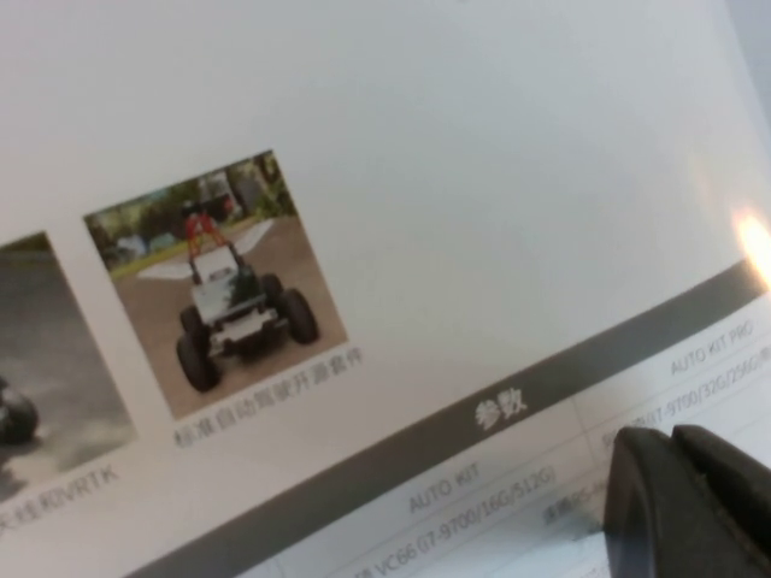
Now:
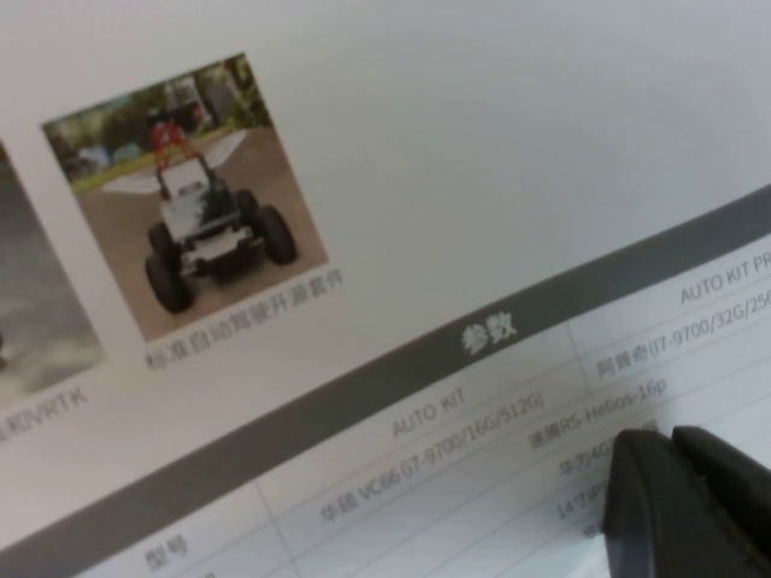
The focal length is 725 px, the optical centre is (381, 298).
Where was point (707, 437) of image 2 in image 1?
on the gripper
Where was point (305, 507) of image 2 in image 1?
out of view
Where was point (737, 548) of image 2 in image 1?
on the gripper
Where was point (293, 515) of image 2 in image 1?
out of view
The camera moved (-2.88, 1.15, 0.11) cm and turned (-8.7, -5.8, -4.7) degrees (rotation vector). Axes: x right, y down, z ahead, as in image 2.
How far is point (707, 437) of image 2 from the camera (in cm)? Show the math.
Same point in image 1: it moves with the camera, so can't triangulate
Depth ≈ 10.5 cm
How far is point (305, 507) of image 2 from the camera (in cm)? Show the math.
Same point in image 1: out of view, so can't triangulate
Depth ≈ 12.0 cm
